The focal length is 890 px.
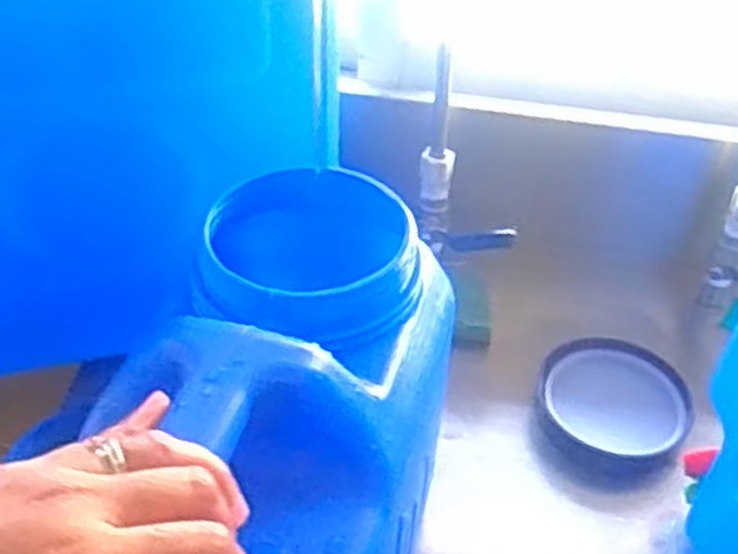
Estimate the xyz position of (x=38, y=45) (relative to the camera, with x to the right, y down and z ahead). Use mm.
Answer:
(-197, -139, 546)

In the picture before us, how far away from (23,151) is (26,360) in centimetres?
16.0

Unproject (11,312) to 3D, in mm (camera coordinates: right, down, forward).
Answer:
(-246, 24, 640)

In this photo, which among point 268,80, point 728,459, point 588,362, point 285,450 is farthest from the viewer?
point 588,362

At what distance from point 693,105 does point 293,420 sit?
1.861ft

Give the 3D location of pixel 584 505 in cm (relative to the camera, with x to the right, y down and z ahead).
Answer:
(16.2, 17.2, 66.1)

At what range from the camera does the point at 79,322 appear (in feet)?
2.168

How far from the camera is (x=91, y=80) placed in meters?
0.570

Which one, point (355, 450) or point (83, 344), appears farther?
point (83, 344)

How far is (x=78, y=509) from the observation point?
0.972ft

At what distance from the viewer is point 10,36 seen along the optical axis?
539mm

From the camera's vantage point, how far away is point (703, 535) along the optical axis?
57.0cm

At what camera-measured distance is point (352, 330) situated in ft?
1.487

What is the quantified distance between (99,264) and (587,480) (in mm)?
394

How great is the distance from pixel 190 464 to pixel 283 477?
0.071 metres

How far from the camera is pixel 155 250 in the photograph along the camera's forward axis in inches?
25.26

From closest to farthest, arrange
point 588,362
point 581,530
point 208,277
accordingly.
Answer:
point 208,277, point 581,530, point 588,362

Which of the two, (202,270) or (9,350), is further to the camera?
(9,350)

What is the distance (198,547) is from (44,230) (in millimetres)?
379

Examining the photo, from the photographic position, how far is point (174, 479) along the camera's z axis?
0.319m

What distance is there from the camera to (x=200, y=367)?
39.5 centimetres

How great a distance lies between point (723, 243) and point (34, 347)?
55.5 centimetres

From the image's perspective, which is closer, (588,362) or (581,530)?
(581,530)
